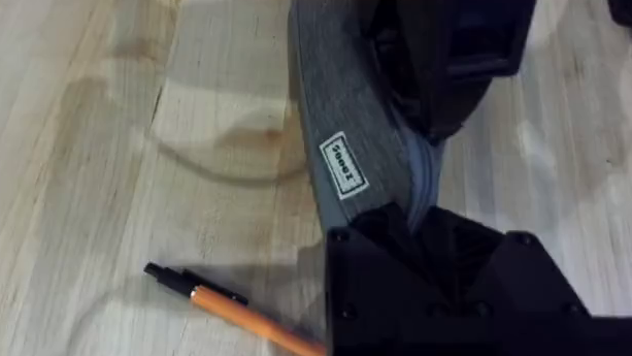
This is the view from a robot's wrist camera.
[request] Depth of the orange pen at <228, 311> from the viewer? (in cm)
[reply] 21.8 cm.
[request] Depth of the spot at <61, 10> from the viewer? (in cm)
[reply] 28.3 cm.
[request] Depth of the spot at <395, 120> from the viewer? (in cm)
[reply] 18.6 cm.
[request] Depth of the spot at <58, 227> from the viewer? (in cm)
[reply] 23.2 cm.
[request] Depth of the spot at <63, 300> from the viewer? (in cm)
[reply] 21.9 cm.
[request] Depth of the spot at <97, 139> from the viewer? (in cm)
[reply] 25.3 cm.
